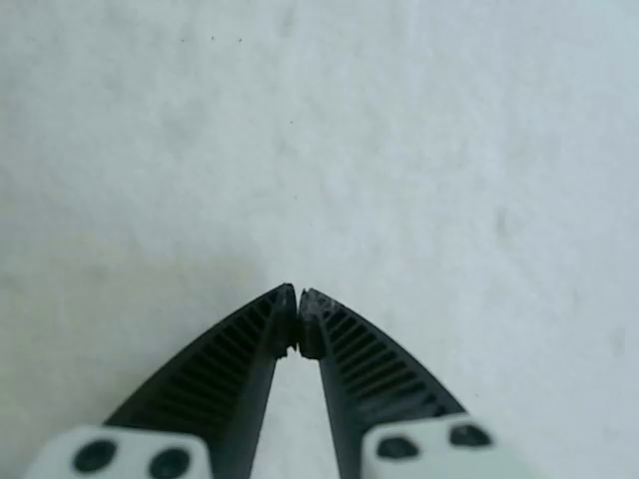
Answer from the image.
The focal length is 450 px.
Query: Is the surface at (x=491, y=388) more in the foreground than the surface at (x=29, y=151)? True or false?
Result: false
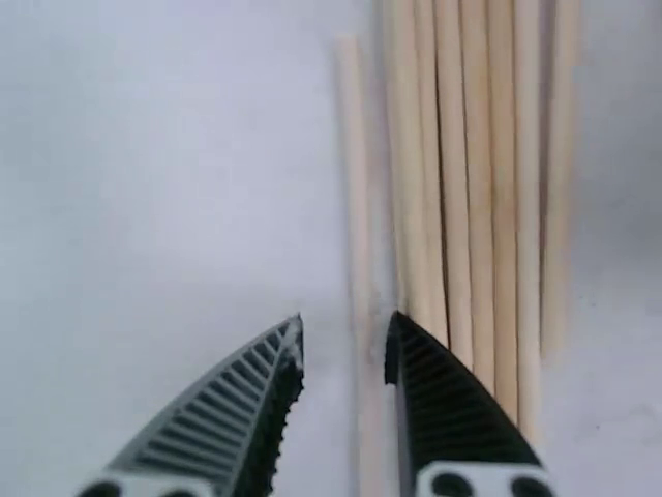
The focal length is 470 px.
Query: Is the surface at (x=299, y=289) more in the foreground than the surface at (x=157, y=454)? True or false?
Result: false
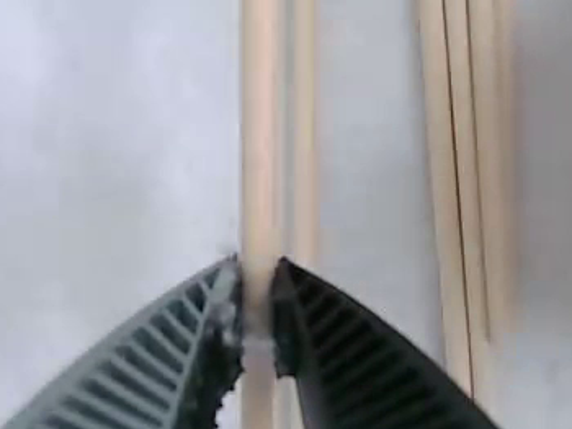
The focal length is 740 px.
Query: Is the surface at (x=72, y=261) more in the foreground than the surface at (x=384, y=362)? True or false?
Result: false
